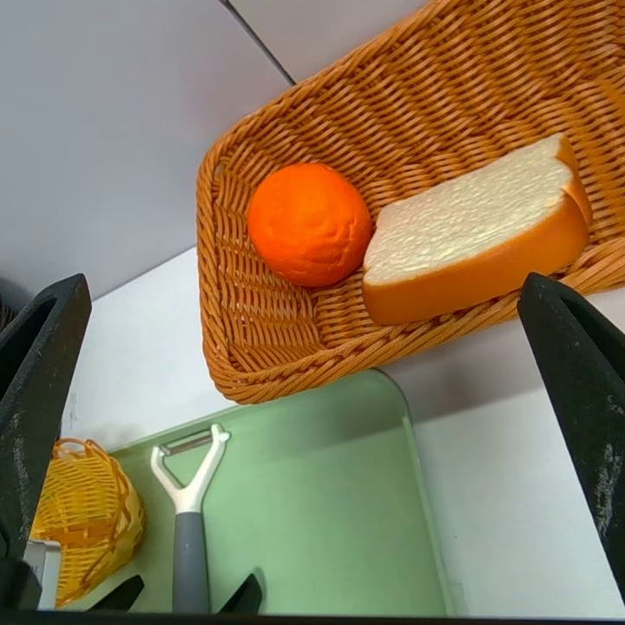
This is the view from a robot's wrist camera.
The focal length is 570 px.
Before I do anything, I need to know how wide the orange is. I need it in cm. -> About 6.9 centimetres across.
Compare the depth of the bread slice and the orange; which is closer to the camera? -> That's the bread slice.
